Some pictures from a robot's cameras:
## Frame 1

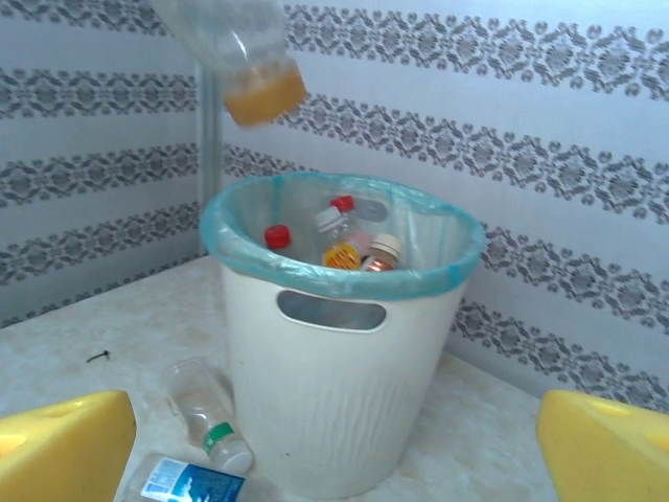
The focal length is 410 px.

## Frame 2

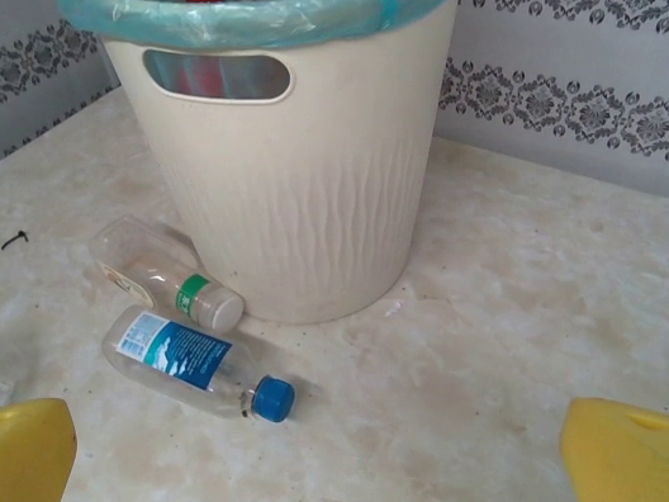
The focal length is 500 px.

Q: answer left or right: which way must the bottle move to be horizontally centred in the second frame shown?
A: right
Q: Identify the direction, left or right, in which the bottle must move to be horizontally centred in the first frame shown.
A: right
